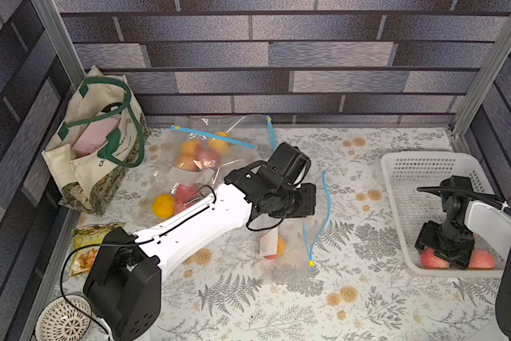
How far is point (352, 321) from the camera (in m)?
0.85
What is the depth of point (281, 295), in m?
0.89
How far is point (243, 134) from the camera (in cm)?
121.9
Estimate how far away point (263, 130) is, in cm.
122.4
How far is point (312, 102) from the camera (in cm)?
121.2
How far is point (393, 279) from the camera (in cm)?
90.8
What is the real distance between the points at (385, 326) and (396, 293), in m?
0.08
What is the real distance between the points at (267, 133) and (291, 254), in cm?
43.5
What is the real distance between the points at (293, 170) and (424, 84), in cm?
71.2
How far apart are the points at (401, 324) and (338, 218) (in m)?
0.29
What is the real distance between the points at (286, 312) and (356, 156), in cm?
52.3
